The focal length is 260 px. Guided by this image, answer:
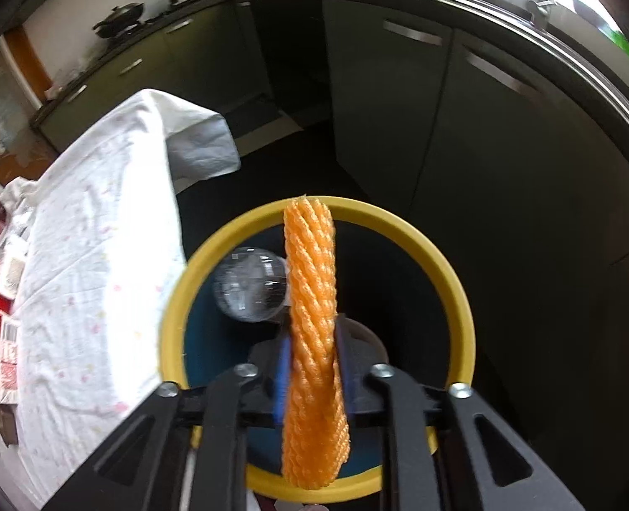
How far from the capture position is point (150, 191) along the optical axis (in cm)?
20.5

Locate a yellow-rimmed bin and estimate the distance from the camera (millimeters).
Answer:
(449, 274), 163 millimeters

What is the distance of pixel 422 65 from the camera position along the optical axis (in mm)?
335

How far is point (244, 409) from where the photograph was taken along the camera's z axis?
0.208ft

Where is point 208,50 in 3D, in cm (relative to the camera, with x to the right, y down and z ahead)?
(-56.2, -109.7, 95.3)

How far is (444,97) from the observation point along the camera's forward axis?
0.345 metres

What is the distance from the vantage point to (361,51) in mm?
443

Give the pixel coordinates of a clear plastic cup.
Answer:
(249,286)

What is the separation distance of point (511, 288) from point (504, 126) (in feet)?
1.081

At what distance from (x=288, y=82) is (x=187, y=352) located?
3.639ft

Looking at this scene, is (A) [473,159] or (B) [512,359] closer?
(A) [473,159]

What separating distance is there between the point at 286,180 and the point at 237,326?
89.6 cm

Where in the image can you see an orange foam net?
(313, 320)

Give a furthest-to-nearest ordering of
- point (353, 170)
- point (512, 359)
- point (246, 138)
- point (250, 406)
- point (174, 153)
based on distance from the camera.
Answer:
point (246, 138), point (353, 170), point (512, 359), point (174, 153), point (250, 406)

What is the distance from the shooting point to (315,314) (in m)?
0.108

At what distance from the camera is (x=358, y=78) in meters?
0.527

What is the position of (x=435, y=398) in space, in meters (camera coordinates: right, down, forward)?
(0.040, 0.047, 0.068)

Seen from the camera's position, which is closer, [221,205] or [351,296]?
[351,296]

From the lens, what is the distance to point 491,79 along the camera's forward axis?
0.236 m

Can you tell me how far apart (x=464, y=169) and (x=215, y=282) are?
1.511ft
